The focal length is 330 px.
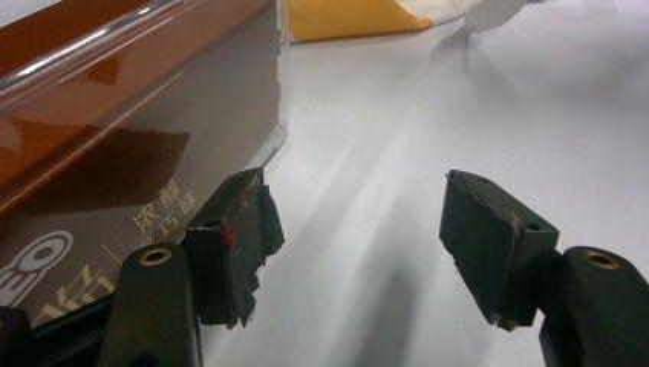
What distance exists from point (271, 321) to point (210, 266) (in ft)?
0.162

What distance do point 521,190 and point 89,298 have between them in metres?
0.161

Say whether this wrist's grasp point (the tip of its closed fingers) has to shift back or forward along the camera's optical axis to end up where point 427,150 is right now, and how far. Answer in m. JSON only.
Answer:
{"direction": "forward", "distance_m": 0.045}

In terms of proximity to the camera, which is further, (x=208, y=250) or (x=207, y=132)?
(x=207, y=132)

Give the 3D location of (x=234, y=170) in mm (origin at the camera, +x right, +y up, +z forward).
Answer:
(-33, 5, 122)

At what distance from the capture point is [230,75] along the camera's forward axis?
9.8 cm

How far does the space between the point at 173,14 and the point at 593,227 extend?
0.554ft

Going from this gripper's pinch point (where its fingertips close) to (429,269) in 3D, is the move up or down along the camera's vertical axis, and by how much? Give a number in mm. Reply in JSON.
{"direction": "down", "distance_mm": 29}

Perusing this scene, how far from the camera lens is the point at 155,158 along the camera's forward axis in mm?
82

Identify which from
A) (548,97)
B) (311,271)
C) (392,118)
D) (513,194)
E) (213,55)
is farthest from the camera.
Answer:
(548,97)

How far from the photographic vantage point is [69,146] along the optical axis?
6.1 cm

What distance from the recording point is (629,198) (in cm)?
14.9

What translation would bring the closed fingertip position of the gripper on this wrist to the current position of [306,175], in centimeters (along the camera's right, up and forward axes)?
(-1.7, 0.6, 3.0)

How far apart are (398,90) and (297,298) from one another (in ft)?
0.404

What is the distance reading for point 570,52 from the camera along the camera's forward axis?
219mm

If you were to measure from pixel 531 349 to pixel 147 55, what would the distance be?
0.451ft

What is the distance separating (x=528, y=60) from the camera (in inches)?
8.27

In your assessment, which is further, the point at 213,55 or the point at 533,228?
the point at 213,55

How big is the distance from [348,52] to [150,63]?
14.7cm

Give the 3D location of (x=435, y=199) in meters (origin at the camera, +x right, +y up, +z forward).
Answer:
(0.047, -0.007, 0.140)

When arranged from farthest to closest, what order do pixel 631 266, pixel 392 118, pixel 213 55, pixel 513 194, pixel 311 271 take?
pixel 392 118, pixel 513 194, pixel 311 271, pixel 213 55, pixel 631 266

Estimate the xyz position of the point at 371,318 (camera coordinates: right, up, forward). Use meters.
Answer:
(0.015, -0.044, 0.109)

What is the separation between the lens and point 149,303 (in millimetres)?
52

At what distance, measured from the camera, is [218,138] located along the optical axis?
104 millimetres

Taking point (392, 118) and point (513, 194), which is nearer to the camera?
point (513, 194)

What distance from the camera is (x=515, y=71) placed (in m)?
0.201

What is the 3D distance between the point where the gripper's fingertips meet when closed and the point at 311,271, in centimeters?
3.3
